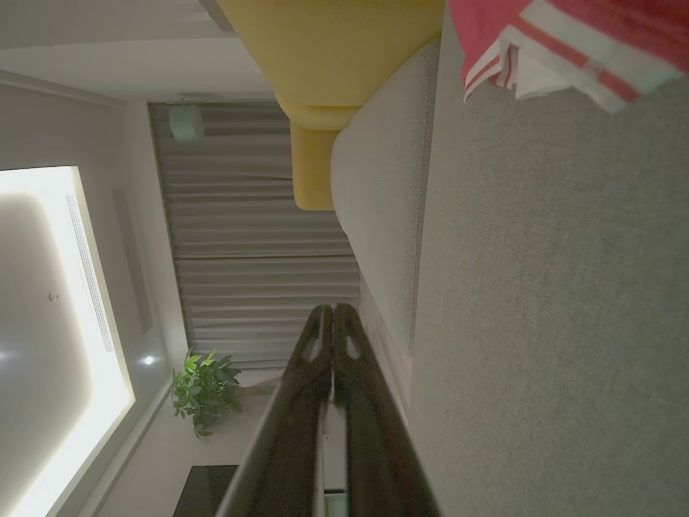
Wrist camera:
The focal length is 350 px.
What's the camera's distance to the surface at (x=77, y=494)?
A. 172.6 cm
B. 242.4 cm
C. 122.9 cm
B.
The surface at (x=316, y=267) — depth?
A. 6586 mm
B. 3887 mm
B.
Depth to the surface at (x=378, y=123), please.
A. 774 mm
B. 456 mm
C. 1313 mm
A.
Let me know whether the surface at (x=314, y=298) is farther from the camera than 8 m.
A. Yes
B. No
B.
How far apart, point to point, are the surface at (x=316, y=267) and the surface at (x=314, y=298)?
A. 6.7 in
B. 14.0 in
B.
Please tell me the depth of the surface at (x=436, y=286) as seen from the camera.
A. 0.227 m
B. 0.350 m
B.
